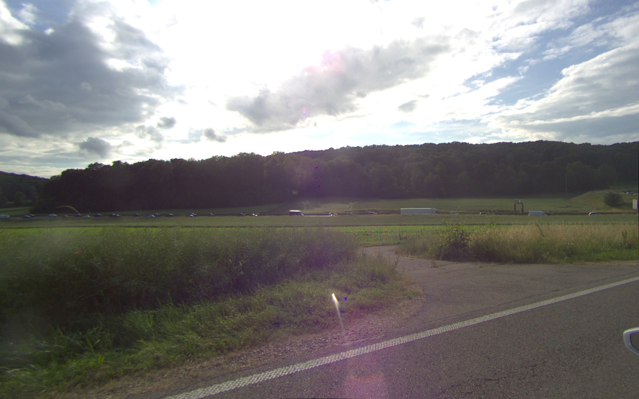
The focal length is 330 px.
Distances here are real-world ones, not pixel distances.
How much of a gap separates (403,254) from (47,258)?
11862mm

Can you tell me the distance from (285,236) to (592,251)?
9.98 m

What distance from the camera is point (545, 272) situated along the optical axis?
7.54 metres

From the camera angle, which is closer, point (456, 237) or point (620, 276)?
point (620, 276)

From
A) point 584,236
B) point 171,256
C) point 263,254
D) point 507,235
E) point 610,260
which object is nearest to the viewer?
point 171,256

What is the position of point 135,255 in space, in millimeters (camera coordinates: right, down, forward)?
(-2641, 732, 4653)

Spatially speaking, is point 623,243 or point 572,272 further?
point 623,243

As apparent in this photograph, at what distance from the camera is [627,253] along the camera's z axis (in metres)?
10.3

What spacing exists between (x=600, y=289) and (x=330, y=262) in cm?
512

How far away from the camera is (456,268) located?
8793 millimetres

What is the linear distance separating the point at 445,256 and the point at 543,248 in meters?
3.03

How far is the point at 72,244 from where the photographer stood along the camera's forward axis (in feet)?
14.6

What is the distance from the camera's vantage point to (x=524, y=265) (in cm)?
857

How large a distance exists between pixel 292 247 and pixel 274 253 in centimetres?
98

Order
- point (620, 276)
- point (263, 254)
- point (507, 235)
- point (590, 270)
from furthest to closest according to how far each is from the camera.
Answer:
point (507, 235), point (590, 270), point (620, 276), point (263, 254)

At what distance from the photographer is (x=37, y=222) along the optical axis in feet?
14.9

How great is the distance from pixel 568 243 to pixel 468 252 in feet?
10.5

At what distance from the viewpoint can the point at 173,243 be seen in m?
4.90

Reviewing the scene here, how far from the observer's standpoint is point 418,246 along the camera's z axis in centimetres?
1464

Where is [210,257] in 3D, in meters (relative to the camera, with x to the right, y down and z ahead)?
(-1.98, 0.95, 5.81)

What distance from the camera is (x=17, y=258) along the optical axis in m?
4.15

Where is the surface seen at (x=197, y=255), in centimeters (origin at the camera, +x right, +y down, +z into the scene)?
(-200, 83, 526)

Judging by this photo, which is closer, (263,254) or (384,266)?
(263,254)
